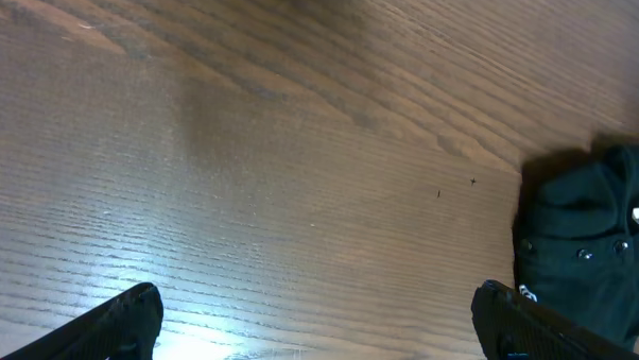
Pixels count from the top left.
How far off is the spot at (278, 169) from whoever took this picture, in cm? approximately 25.3 cm
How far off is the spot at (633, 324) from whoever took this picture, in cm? approximately 32.7 cm
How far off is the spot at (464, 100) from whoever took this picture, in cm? approximately 30.3 cm
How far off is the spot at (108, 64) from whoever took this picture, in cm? approximately 21.3 cm
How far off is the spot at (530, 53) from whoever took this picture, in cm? approximately 32.3 cm
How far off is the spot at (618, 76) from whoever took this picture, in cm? approximately 36.5 cm
